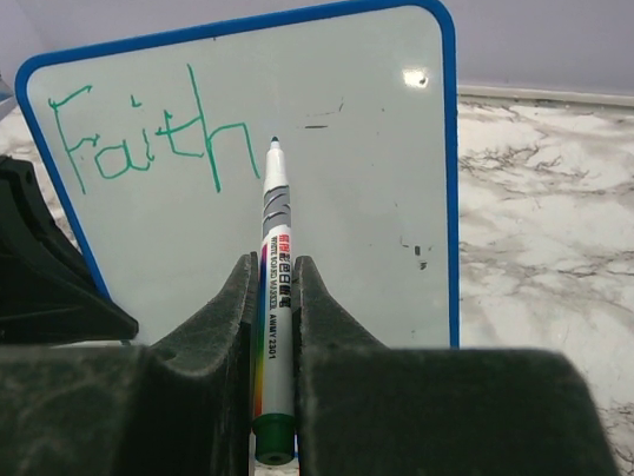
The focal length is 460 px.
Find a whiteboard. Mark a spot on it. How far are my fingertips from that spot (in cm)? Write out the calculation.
Where the fingertips would meet: at (283, 268), depth ≈ 14.9 cm
Whiteboard: at (152, 126), depth ≈ 22.9 cm
Ahead = object depth - fingertip depth = 22.9 - 14.9 = 8.0 cm
Right of the fingertips ≈ -6.9 cm
Down from the fingertips ≈ -6.0 cm
Total distance = √(ahead² + right² + down²) = √(8.0² + (-6.9)² + (-6.0)²) = 12.1 cm
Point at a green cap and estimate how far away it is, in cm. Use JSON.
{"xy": [276, 430], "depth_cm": 9.1}
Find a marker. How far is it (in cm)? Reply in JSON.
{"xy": [272, 387], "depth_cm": 9.8}
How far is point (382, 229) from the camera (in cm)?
24.5
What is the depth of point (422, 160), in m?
0.226
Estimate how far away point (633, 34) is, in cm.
49.6
